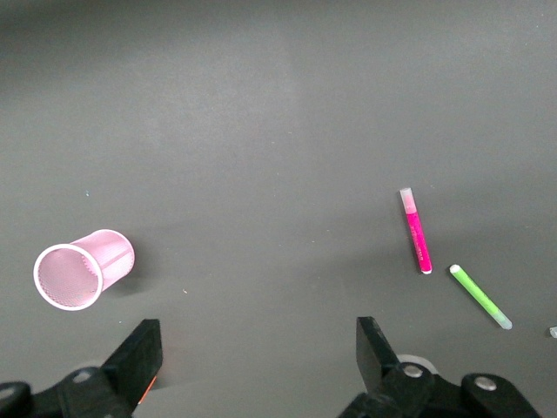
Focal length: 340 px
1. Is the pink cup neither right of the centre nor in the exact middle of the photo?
yes
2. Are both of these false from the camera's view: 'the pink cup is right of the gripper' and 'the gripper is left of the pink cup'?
yes
